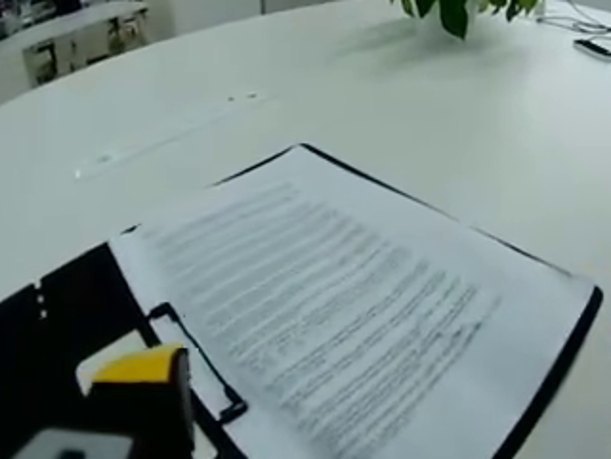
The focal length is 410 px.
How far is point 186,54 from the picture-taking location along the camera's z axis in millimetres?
796

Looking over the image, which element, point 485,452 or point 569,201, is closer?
point 485,452

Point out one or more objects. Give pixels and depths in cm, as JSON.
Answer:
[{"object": "pages", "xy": [342, 318], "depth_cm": 23.4}]

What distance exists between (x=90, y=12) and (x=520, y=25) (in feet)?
8.762

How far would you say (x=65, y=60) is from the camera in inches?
147.26

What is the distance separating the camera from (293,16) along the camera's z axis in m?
1.026

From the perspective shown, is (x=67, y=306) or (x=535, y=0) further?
(x=535, y=0)

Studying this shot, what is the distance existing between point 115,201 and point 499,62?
0.632 metres

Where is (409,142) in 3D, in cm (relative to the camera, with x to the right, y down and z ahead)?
(10.8, -9.1, 40.3)

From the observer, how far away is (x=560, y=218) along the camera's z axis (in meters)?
0.282

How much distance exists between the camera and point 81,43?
3780mm

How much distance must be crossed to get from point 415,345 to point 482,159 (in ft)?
0.763

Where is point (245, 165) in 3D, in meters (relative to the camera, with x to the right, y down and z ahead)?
(-0.062, -0.062, 0.401)

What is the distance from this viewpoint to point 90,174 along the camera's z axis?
0.422 meters

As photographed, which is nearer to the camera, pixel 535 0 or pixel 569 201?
pixel 569 201

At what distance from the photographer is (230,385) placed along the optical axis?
8.21 inches

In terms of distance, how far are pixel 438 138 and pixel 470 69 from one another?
0.868ft

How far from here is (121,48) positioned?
4025 millimetres
